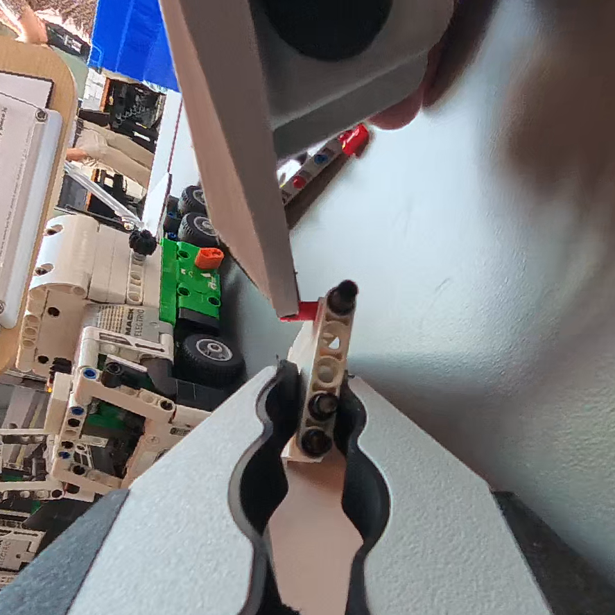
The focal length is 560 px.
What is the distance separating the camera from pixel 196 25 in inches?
4.54

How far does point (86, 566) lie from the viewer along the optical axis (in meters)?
0.075

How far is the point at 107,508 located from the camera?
0.087 meters

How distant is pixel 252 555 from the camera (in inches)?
2.99

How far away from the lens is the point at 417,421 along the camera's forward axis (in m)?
0.140

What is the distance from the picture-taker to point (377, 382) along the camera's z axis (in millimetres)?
163

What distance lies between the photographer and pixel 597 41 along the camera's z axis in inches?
5.17
